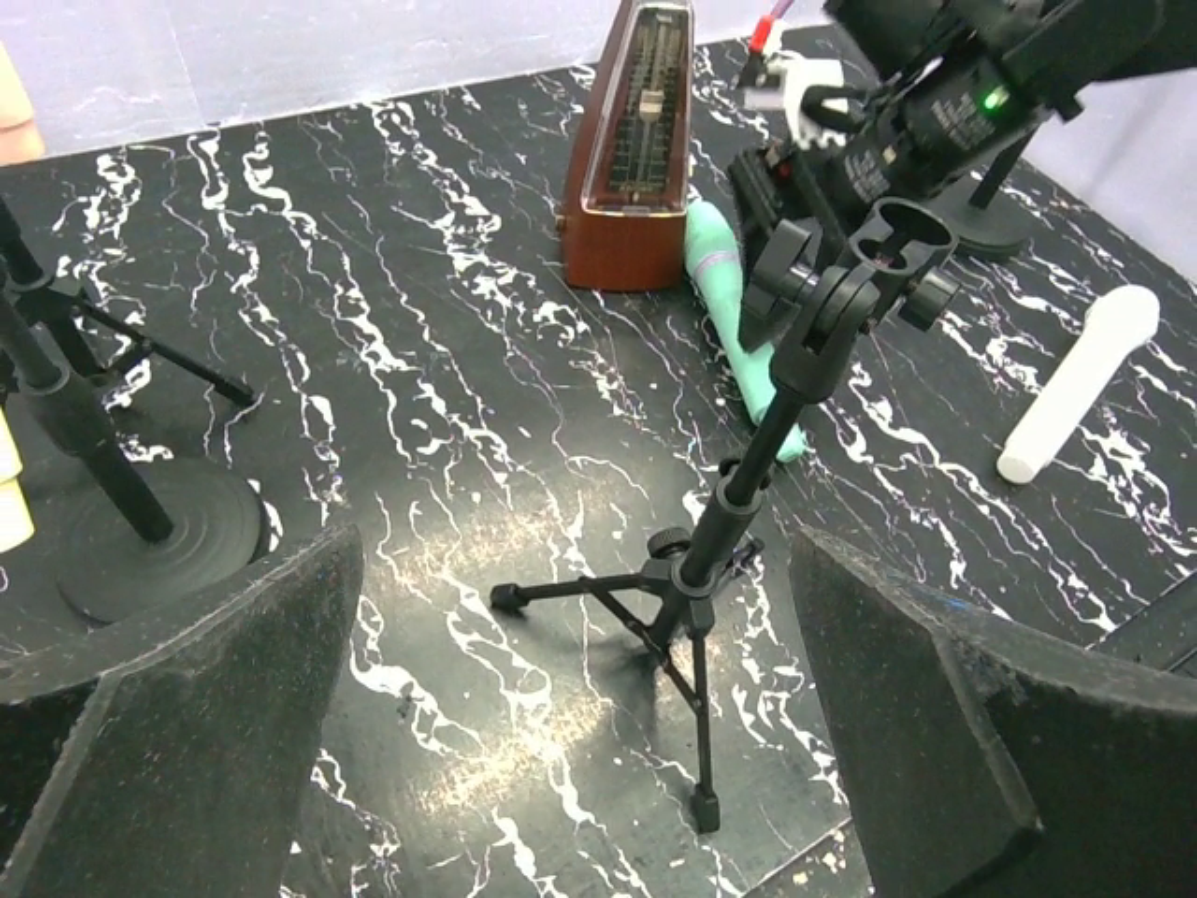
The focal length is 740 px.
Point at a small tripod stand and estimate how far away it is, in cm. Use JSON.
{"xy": [887, 262], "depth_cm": 21.3}
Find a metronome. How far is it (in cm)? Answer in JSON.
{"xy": [621, 223], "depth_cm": 53.2}
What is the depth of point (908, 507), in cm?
49.1
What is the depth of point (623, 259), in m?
0.554
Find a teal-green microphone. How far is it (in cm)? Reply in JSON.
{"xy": [713, 253], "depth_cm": 56.5}
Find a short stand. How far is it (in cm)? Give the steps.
Position in the image: (995, 229)
Edges: (984, 176), (1027, 242)
Apparent size = √((1027 - 984)² + (242 - 176)²) = 79 px
Real size ≈ 7.2 cm
Distance = focal length · real size / apparent size = 740 · 7.2 / 79 = 67.4 cm
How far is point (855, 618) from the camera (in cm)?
11.6
